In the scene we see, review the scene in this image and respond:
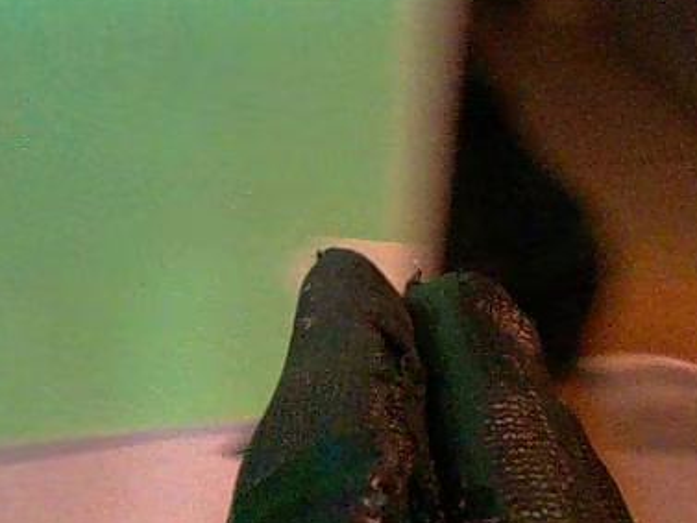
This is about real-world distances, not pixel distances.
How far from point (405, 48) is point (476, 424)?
6.98 inches

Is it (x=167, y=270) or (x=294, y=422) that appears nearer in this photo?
(x=294, y=422)

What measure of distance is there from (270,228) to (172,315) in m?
0.05

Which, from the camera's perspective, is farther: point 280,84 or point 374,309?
point 280,84

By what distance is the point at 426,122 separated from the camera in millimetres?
243

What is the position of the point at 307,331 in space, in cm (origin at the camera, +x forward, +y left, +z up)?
(7.7, 0.4, -0.7)

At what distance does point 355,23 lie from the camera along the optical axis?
0.716ft

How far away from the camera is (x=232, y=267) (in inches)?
10.61

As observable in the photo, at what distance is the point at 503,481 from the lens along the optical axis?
0.205 feet

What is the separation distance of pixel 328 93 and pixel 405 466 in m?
0.18

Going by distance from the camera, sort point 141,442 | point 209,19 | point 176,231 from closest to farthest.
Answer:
point 209,19, point 176,231, point 141,442

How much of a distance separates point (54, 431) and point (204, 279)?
0.11 meters

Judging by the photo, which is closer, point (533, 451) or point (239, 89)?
point (533, 451)

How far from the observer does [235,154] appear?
24.0 centimetres

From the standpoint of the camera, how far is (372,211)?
10.33 inches

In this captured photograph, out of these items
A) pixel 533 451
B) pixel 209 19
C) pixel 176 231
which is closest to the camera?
pixel 533 451

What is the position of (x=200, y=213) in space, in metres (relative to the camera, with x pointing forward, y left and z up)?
(0.253, 0.050, 0.016)

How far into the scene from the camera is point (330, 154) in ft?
0.81

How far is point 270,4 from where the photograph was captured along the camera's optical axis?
0.692 ft

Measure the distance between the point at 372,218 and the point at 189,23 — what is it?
0.303 feet

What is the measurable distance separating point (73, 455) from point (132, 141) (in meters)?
0.17

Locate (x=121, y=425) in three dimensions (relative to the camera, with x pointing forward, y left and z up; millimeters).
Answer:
(320, 97, -70)

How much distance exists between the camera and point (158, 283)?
0.27 m
